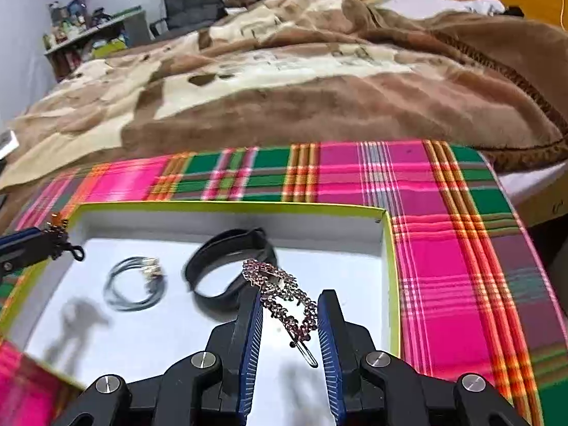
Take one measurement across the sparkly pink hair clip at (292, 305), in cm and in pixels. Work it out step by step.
Real size ≈ 1.7 cm
Endpoints: (274, 318), (307, 295)
Size in the image = √((307 - 274)² + (318 - 295)²) = 40 px
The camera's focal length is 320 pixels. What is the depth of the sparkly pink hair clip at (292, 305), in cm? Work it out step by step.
Depth = focal length · real size / size in the image = 320 · 1.7 / 40 = 13.6 cm
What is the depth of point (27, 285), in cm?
19.8
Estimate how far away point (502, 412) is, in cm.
4.7
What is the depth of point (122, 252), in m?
0.251
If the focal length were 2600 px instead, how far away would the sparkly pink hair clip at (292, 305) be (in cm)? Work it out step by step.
Depth = focal length · real size / size in the image = 2600 · 1.7 / 40 = 110.5 cm
